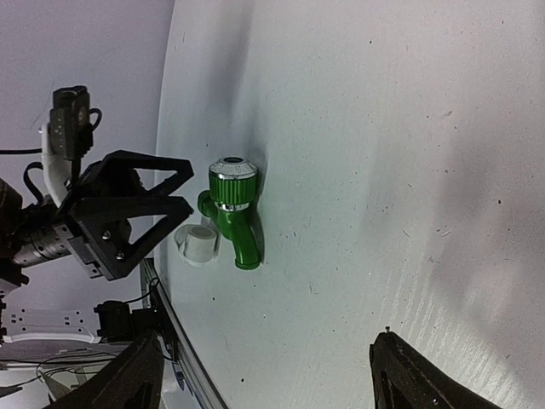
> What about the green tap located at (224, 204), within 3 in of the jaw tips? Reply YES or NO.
NO.
